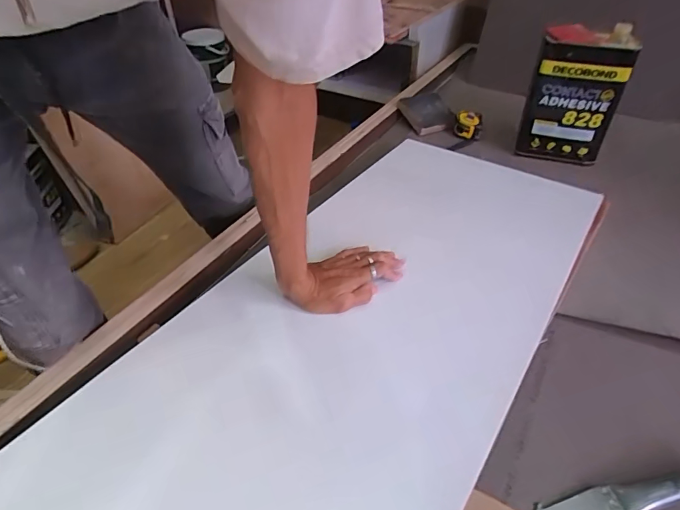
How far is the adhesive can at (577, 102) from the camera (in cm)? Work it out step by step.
Edges: (620, 22), (580, 165)
True size ≈ 30.3 cm
Size in the image = √((620 − 580)² + (165 − 22)²) = 148 px
Focal length ≈ 460 px
Depth = focal length × true size / size in the image = 460 × 30.3 / 148 = 94.2 cm
